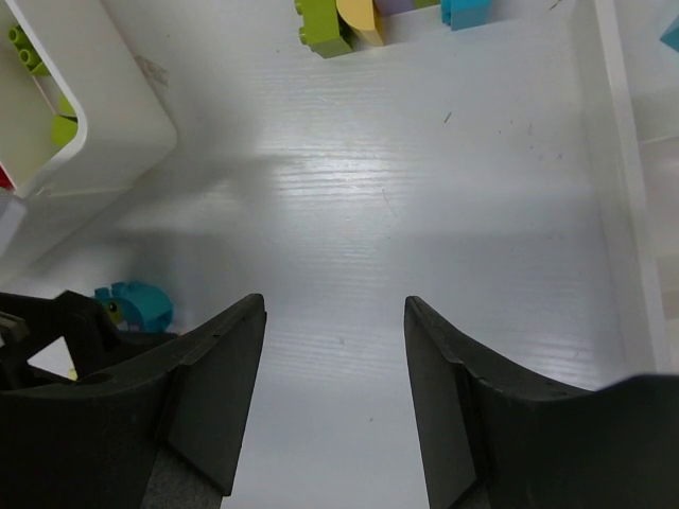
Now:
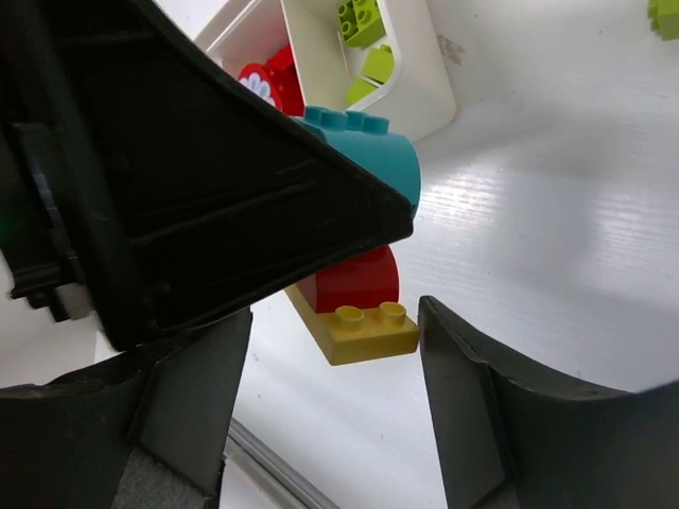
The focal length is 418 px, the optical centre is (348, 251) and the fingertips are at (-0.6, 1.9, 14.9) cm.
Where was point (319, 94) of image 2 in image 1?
[19, 143]
